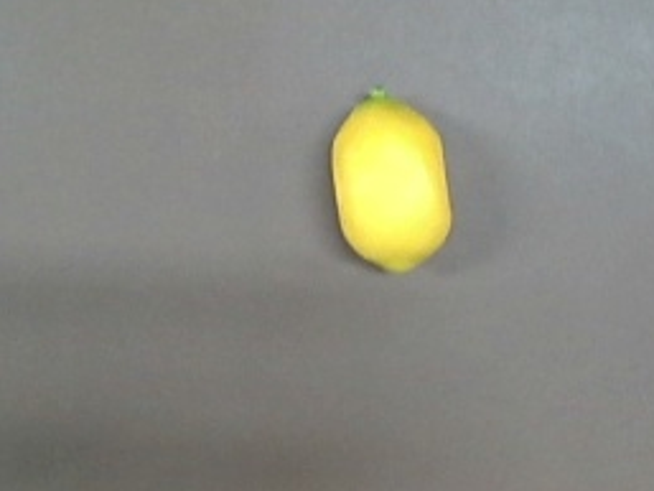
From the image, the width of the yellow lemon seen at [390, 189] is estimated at 5.4 cm.
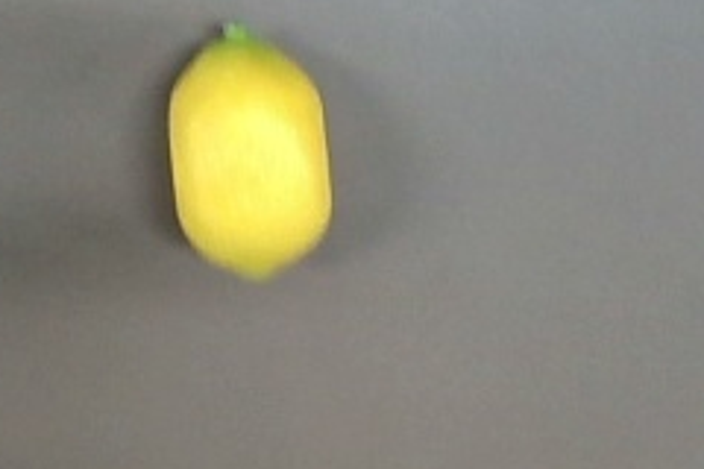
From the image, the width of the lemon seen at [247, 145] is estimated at 5.4 cm.
